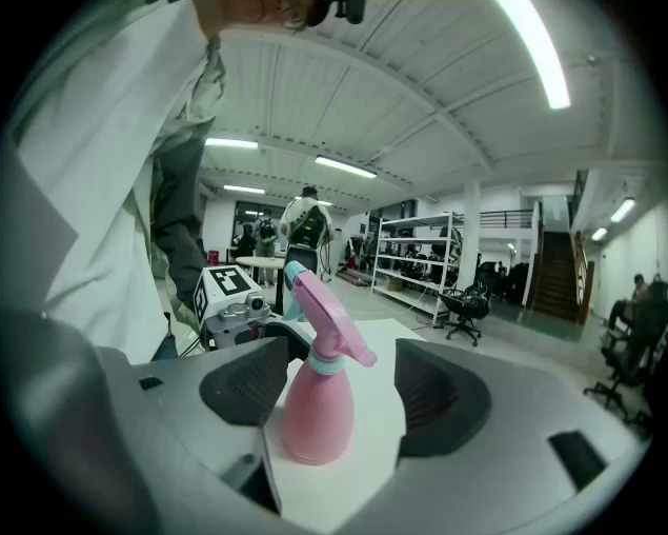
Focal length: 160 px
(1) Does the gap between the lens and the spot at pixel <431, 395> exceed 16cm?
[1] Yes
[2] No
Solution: [2]
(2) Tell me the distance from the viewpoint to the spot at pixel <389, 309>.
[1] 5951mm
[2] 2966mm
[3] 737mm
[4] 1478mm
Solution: [2]
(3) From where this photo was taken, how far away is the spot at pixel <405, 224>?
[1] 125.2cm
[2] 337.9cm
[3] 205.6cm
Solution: [2]
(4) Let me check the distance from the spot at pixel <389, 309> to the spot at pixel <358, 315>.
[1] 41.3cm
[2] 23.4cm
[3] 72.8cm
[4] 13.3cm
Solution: [3]
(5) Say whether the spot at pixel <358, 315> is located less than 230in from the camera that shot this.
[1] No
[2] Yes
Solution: [2]
